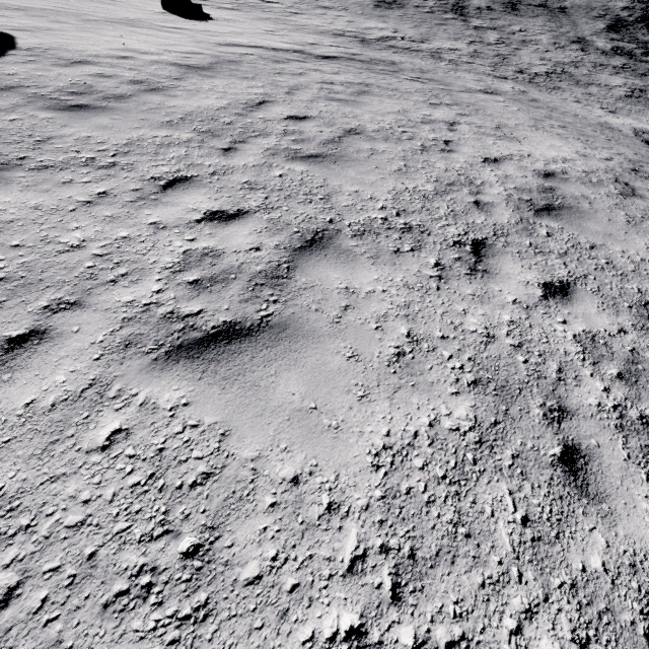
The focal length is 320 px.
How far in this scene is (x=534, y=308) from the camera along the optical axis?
3.60 meters

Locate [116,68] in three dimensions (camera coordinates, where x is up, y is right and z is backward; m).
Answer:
(5.69, -4.63, -7.21)

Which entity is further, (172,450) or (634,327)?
(634,327)

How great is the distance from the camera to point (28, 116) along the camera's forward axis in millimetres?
5047

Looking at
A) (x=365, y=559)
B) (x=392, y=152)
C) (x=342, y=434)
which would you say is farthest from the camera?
(x=392, y=152)

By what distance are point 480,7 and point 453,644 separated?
47237 mm

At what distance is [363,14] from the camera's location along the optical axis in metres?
25.4

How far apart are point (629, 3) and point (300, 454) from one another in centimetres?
6712

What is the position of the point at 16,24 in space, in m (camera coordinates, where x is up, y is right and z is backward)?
(7.96, -8.17, -8.62)

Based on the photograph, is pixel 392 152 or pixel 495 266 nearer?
pixel 495 266

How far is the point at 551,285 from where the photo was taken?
398cm

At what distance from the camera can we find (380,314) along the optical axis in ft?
10.3

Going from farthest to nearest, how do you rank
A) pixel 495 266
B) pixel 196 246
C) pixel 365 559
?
pixel 495 266, pixel 196 246, pixel 365 559

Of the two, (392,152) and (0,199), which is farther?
(392,152)

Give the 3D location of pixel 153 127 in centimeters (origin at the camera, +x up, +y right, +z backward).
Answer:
(331, -287, -545)

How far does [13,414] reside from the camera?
6.63 feet

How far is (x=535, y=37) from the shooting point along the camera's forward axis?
2856cm

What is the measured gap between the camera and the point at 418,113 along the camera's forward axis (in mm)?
8836

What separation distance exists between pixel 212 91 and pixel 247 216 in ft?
16.8

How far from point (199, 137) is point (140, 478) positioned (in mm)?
5467

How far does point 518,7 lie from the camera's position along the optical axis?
3431 cm

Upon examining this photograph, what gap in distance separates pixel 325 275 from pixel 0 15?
13416mm

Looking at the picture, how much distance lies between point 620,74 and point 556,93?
13.3 m
